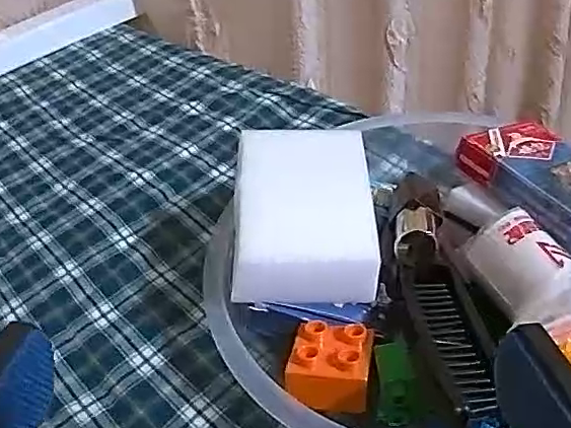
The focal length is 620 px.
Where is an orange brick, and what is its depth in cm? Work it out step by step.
Pixel: (329, 366)
Endpoints: (287, 363), (369, 370)
Apparent size = √((369 - 287)² + (370 - 363)²) = 82 px
Real size ≈ 3.1 cm
Depth = focal length · real size / apparent size = 620 · 3.1 / 82 = 23.4 cm
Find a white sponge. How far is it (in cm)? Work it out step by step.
Pixel: (306, 219)
Endpoints: (235, 217), (374, 217)
Apparent size = 374 - 235 = 139 px
Real size ≈ 5.8 cm
Depth = focal length · real size / apparent size = 620 · 5.8 / 139 = 25.9 cm
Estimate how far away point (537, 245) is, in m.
0.233
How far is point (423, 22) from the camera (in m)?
0.942
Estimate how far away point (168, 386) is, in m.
0.262
